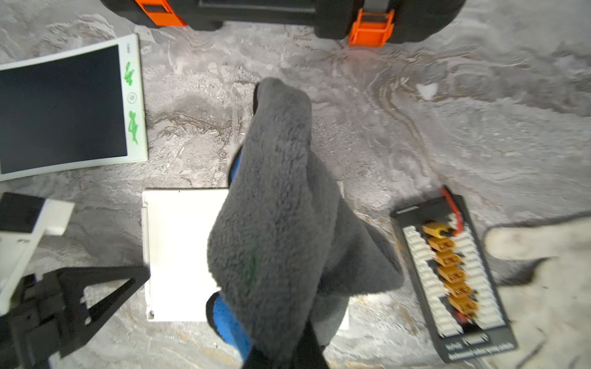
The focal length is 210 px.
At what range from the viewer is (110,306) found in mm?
222

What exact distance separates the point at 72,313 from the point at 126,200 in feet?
0.396

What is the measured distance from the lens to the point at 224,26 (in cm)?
25.9

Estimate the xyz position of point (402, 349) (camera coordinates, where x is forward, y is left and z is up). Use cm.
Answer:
(22.8, -12.5, -17.2)

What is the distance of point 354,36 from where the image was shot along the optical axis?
0.203 meters

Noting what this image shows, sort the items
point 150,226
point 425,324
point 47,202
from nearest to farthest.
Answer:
1. point 47,202
2. point 425,324
3. point 150,226

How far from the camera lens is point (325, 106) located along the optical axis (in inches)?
9.48

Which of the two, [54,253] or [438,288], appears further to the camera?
[54,253]

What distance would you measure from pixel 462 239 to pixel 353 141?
0.141 metres

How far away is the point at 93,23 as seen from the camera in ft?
0.920

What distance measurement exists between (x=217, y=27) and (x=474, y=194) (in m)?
0.344

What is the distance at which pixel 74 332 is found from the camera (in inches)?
7.61

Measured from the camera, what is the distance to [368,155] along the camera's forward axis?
9.20 inches

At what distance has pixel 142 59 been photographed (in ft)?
0.895

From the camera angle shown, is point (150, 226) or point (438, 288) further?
point (150, 226)

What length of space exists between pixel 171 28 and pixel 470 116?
37.0 cm

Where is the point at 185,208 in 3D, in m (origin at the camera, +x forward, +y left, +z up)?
(0.261, 0.131, -0.031)
